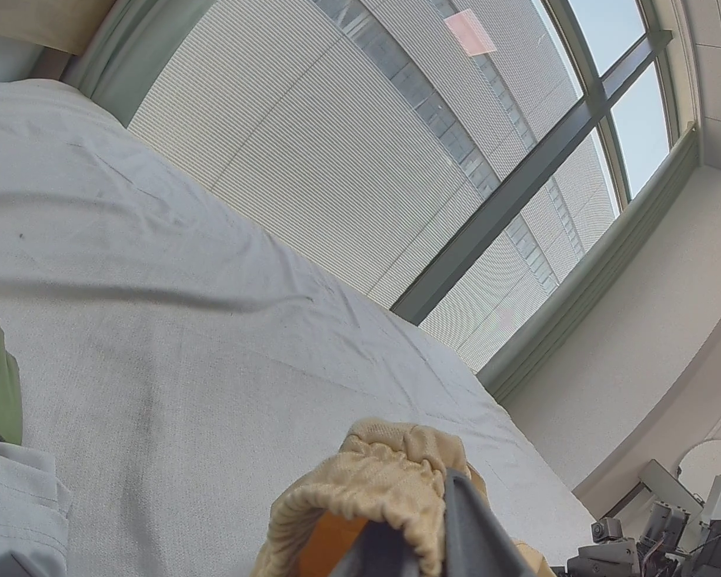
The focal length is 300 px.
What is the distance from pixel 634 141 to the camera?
1.429m

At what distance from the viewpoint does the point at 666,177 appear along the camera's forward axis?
1.388m

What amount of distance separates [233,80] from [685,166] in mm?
2893

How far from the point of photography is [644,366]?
1.301 m

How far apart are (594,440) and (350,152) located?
2020 millimetres

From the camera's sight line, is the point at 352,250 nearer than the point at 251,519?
No

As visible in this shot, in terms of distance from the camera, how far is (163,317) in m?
0.339

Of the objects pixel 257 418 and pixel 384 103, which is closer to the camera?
pixel 257 418

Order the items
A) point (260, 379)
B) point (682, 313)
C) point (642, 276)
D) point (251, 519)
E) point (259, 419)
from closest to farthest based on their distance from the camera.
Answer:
point (251, 519) < point (259, 419) < point (260, 379) < point (682, 313) < point (642, 276)

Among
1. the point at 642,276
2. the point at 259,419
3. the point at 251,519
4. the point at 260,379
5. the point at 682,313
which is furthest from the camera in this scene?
the point at 642,276

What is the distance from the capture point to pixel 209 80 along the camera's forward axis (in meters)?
0.863

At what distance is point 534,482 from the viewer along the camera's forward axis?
2.118 feet

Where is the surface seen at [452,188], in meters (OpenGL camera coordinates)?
(0.411, 0.468, -1.332)

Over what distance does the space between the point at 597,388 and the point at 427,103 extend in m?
1.862

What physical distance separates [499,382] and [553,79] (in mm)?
1758

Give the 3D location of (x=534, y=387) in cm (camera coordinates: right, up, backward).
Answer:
(115.9, -66.6, -176.3)

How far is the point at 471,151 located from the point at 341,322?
103.1 centimetres

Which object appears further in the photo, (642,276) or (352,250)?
(642,276)

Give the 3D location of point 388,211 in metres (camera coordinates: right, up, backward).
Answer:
(0.114, 0.330, -1.291)

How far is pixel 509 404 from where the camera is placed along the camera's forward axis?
1824mm

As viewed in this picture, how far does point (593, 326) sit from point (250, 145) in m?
2.176

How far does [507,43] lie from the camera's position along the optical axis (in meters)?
1.052

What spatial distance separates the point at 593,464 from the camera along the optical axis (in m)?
1.268
